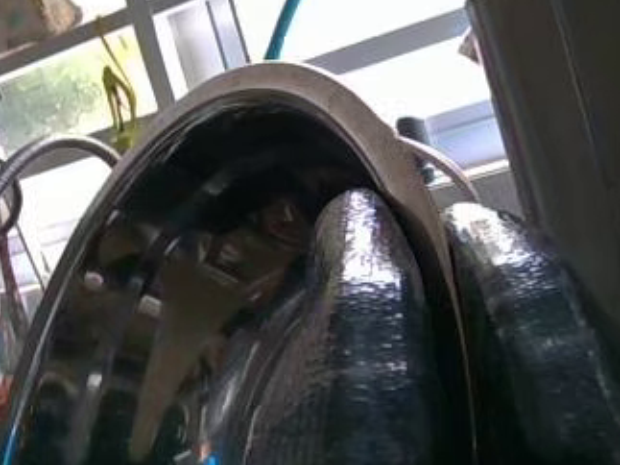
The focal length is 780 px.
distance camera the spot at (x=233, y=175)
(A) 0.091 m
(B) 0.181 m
B
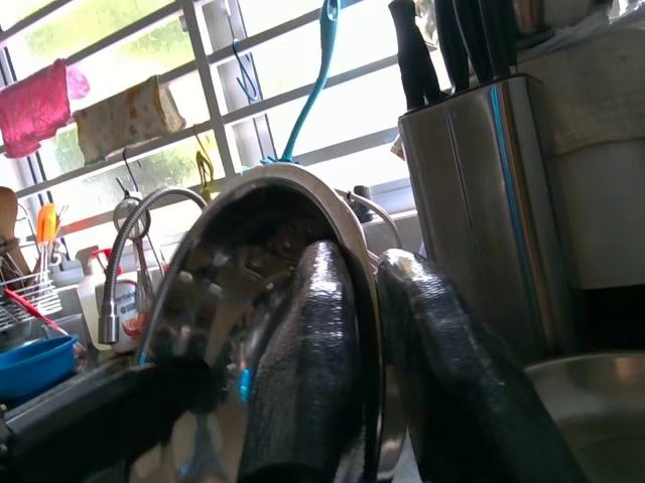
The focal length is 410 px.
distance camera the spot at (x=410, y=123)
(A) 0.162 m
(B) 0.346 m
B
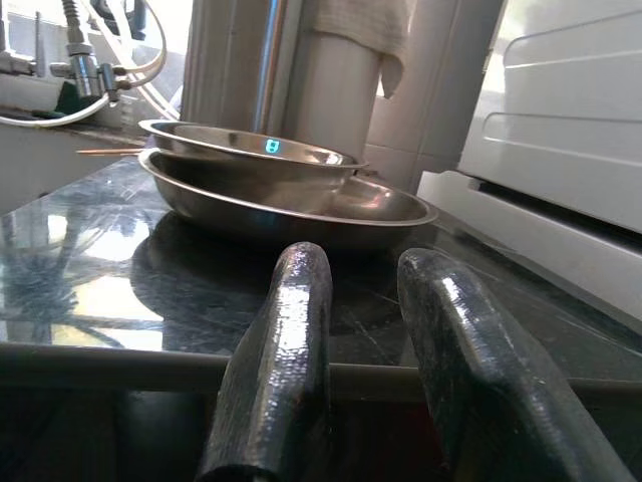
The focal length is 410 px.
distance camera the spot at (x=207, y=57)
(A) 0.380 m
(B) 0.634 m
A
